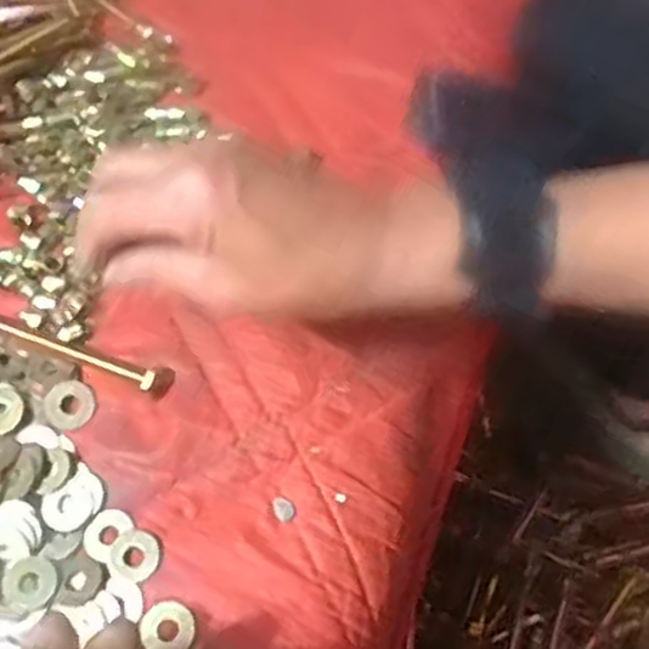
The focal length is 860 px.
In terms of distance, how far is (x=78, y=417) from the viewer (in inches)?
15.46

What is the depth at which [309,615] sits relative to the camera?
1.152ft

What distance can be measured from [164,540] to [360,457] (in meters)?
0.090

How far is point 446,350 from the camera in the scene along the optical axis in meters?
0.415

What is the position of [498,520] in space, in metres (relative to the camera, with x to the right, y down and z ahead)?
(0.138, 0.155, 0.682)

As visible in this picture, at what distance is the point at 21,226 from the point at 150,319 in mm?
89

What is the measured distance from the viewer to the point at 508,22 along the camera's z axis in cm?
48.0

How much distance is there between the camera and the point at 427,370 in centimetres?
40.5

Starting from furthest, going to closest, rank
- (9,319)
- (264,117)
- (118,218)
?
1. (264,117)
2. (9,319)
3. (118,218)

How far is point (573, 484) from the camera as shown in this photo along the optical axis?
74.8cm

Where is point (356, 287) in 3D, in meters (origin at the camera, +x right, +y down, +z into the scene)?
(0.012, -0.014, 0.325)

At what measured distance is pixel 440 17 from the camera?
0.482 meters

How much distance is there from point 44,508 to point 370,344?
0.160 meters

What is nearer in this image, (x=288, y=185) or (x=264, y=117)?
(x=288, y=185)

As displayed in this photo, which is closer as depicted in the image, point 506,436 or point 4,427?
point 4,427

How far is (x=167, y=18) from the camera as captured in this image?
500 mm

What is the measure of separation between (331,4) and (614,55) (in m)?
0.162

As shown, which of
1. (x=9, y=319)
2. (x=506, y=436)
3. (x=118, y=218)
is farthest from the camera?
(x=506, y=436)

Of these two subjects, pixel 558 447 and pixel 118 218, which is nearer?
pixel 118 218

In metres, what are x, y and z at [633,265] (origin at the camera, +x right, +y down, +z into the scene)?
(0.116, -0.022, 0.320)

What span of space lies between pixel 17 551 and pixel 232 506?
0.300 ft

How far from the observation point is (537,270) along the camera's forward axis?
1.057ft

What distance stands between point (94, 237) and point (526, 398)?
520 mm
